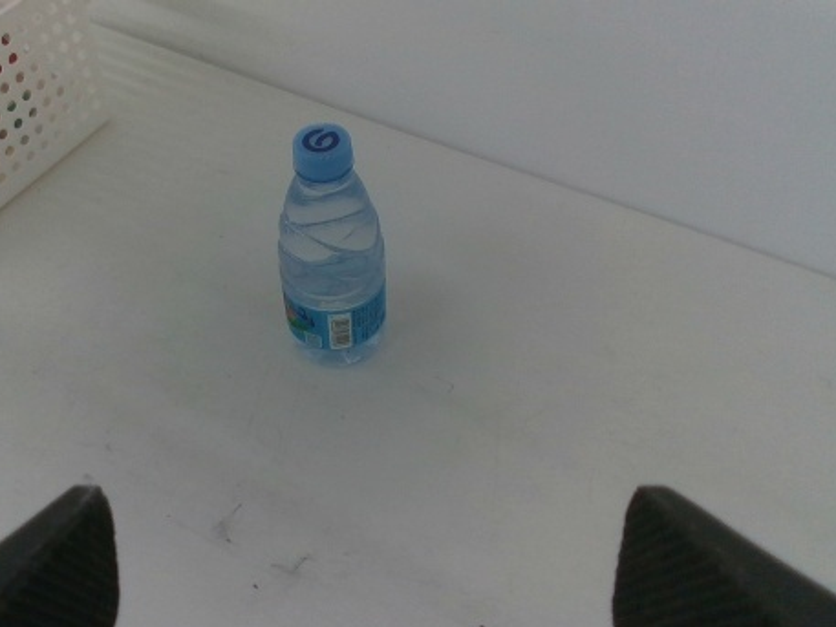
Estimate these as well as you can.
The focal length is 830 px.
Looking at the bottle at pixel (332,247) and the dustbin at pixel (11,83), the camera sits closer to the bottle.
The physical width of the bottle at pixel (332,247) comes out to 0.060 m.
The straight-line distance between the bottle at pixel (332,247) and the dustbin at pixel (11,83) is 0.307 m.
